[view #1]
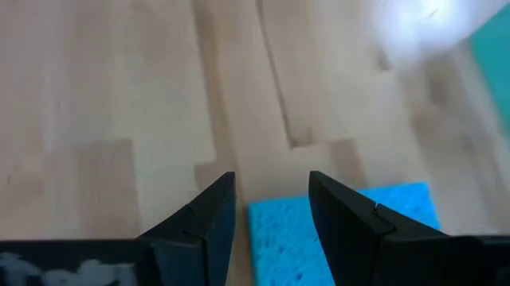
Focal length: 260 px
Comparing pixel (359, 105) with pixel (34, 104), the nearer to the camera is pixel (34, 104).
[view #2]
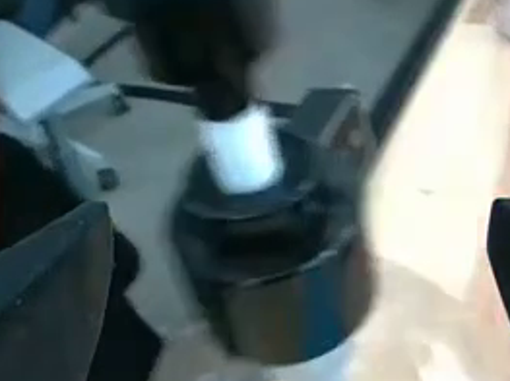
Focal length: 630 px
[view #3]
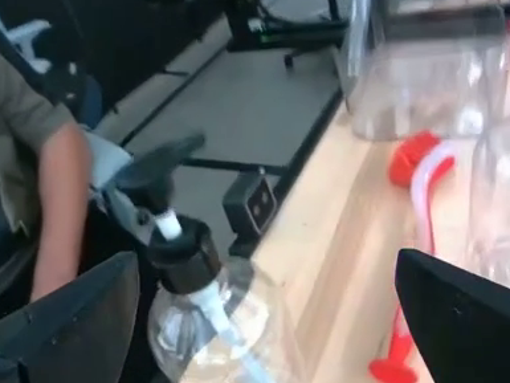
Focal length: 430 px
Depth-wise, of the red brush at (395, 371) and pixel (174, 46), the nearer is the red brush at (395, 371).
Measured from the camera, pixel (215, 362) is 20.1 cm away.
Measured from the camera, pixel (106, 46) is 268.1 cm away.
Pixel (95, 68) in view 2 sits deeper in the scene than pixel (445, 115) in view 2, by 196.6 cm.
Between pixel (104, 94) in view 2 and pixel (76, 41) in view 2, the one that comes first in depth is pixel (104, 94) in view 2.
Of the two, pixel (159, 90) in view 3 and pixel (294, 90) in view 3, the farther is pixel (159, 90) in view 3.
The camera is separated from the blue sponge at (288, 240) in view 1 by 14.0 cm.
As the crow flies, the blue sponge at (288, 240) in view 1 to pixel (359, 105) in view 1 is 10.1 cm.
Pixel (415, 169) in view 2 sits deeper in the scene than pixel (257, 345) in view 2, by 24.1 cm.
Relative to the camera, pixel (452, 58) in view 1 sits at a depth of 19.9 cm.
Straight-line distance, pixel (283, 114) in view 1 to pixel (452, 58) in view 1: 14.8 cm.
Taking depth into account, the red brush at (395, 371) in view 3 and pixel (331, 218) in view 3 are 16.6 cm apart.
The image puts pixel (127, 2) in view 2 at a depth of 6.9 cm.
